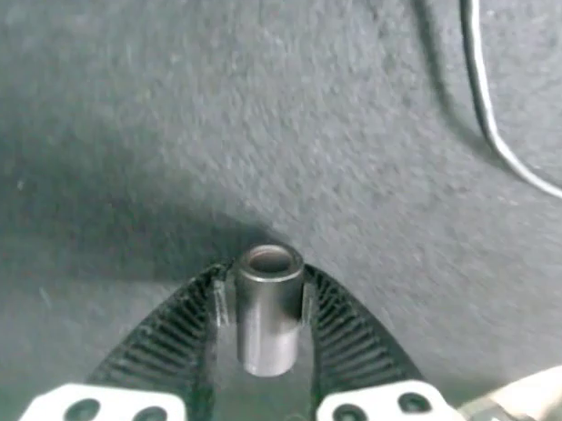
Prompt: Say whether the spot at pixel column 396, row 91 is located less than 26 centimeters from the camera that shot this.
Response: yep

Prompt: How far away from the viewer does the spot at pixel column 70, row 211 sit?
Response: From the lens, the spot at pixel column 70, row 211 is about 11.7 centimeters away.

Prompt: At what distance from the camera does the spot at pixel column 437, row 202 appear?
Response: The estimated depth of the spot at pixel column 437, row 202 from the camera is 12.9 centimeters.

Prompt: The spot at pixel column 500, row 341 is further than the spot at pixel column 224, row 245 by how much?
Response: Compared with the spot at pixel column 224, row 245, the spot at pixel column 500, row 341 is farther from the lens by 4.4 centimeters.

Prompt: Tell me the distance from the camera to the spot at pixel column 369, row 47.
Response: From the lens, the spot at pixel column 369, row 47 is about 10.1 centimeters away.

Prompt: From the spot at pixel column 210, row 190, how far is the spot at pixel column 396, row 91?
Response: Measured in 3D, the distance from the spot at pixel column 210, row 190 to the spot at pixel column 396, row 91 is 5.7 centimeters.

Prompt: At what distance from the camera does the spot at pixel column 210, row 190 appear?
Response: Measured from the camera, the spot at pixel column 210, row 190 is 11.8 centimeters away.

